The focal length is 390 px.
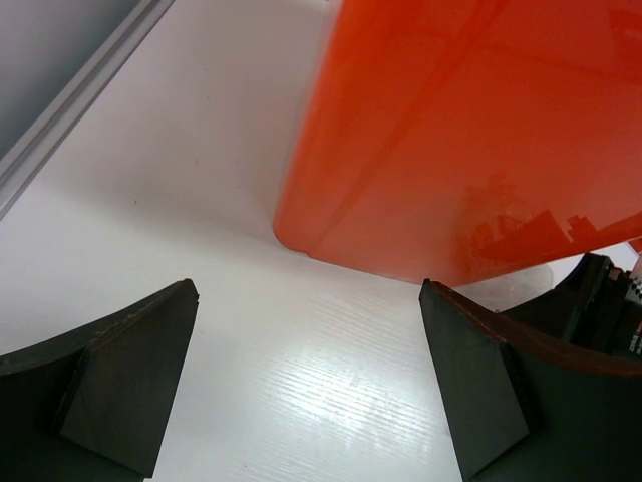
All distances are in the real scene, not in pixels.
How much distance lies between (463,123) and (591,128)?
0.054m

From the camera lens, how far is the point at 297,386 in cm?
36.3

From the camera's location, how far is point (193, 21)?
47.1 cm

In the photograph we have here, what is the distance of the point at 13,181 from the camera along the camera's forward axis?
14.23 inches

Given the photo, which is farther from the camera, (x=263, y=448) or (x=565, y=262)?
(x=565, y=262)

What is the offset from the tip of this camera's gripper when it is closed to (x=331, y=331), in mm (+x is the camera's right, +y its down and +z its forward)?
(13, 71, 240)

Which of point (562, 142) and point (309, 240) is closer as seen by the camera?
point (562, 142)

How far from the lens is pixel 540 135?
181 mm

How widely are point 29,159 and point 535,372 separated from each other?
456 mm

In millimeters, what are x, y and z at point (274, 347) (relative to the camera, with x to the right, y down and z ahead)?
(-47, 100, 369)

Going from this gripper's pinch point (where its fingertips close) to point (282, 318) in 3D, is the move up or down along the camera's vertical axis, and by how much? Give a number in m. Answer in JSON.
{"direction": "down", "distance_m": 0.056}

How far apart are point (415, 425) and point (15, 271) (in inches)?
15.29

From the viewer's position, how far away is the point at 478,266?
0.352 m

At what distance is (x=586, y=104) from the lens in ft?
0.526

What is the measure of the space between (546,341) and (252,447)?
0.314 m

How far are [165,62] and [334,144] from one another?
32.5cm

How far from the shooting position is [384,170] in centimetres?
23.1

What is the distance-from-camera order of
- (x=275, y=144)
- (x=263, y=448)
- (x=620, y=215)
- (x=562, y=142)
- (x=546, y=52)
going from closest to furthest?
(x=546, y=52) < (x=562, y=142) < (x=620, y=215) < (x=263, y=448) < (x=275, y=144)

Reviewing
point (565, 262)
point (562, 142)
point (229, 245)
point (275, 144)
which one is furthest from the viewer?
point (565, 262)

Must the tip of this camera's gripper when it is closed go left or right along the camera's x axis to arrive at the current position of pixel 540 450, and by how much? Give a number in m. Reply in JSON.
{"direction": "right", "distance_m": 0.046}

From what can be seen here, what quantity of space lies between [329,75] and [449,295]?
0.120 metres

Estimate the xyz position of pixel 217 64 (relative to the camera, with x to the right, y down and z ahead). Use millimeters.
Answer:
(-127, -208, 459)

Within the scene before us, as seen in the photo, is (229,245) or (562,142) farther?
(229,245)

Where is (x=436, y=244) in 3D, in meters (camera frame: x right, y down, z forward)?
(0.091, 0.002, 0.321)

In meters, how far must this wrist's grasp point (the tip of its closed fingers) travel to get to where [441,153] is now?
0.110

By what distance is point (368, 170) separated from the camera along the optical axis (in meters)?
0.234

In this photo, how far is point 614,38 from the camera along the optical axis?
133 mm
